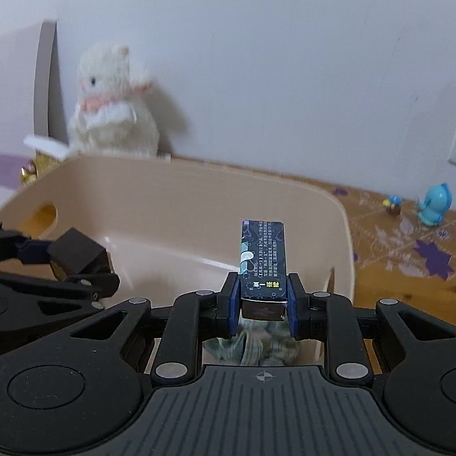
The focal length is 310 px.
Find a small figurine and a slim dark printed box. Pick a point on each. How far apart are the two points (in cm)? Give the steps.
Small figurine: pixel (437, 201), depth ≈ 42.5 cm
Slim dark printed box: pixel (262, 271), depth ≈ 12.8 cm
Difference across the image ≈ 27.8 cm
Depth difference = 42.5 - 12.8 = 29.7 cm
Straight-line distance = √(difference across the image² + depth difference²) = √(27.8² + 29.7²) = 40.7 cm
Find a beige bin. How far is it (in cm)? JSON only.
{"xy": [166, 221], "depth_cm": 32.8}
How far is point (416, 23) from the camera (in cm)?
37.1
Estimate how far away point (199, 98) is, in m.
0.51
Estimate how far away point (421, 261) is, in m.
0.38
